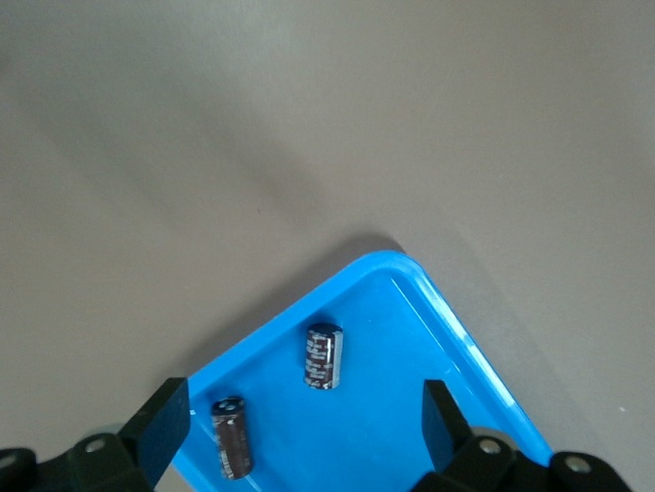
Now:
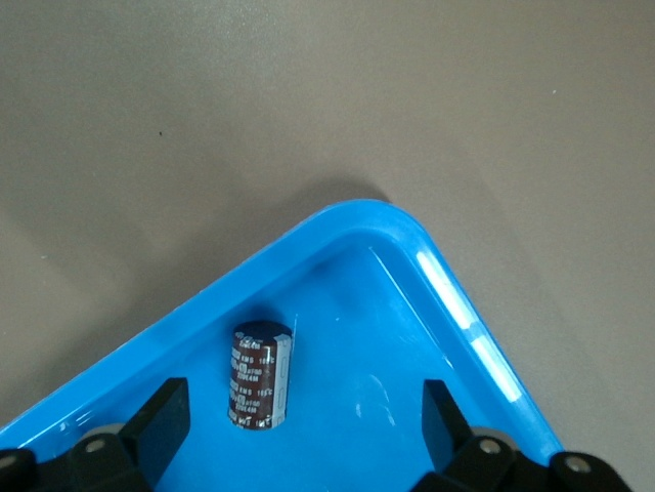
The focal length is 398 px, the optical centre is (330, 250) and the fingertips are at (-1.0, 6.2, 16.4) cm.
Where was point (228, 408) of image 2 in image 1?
[304, 376]
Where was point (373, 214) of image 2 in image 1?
[392, 262]
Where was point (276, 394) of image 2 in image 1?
[334, 367]
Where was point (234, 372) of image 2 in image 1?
[309, 354]
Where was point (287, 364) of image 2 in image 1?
[341, 349]
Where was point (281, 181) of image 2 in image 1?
[333, 237]
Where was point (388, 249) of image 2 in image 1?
[403, 281]
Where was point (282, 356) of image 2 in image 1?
[338, 344]
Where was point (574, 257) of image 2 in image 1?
[527, 289]
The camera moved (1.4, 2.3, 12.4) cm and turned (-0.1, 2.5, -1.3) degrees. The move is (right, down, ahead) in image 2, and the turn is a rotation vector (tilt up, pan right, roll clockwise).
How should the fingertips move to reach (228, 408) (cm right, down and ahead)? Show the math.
Same point in image 1: (304, 376)
Lens distortion: small
Without the rotation = (304, 376) rotated by (0.1, -2.5, 1.3) degrees = (284, 375)
Disparity in x = 284 - 228 = 56 px
Pixels from centre = 284 - 330 = -46 px
Depth = (focal length · move right - pixels from centre · move ahead) / disparity = (398 · 1.4 - (-46) · 12.4) / 56 = (557.2 - (-570.4)) / 56 = 1127.6 / 56 = 20.1 cm
Right of the camera = (x - centre x) · depth / focal length = (228 - 330) · 20.1 / 398 = -5.2 cm
Down from the camera = (y - centre y) · depth / focal length = (408 - 250) · 20.1 / 398 = 8.0 cm
Offset = (right, down, depth) - fingertips = (-5.2, 8.0, 20.1) - (-1.0, 6.2, 16.4) = (-4.2, 1.8, 3.7) cm
Between the fingers? no
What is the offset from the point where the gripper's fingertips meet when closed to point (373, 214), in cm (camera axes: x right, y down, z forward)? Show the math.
Same point in image 1: (392, 262)
Lens distortion: small
Without the rotation = (392, 262) rotated by (0.1, -2.5, 1.3) degrees = (374, 262)
Disparity in y = 262 - 214 = 48 px
Pixels from centre = 262 - 250 = 12 px
Depth = (focal length · move down - pixels from centre · move ahead) / disparity = (398 · 2.3 - 12 · 12.4) / 48 = (915.4 - 148.8) / 48 = 766.6 / 48 = 16.0 cm
Right of the camera = (x - centre x) · depth / focal length = (373 - 330) · 16.0 / 398 = 1.7 cm
Down from the camera = (y - centre y) · depth / focal length = (214 - 250) · 16.0 / 398 = -1.4 cm
Offset = (right, down, depth) - fingertips = (1.7, -1.4, 16.0) - (-1.0, 6.2, 16.4) = (2.7, -7.6, -0.4) cm
Between the fingers? no
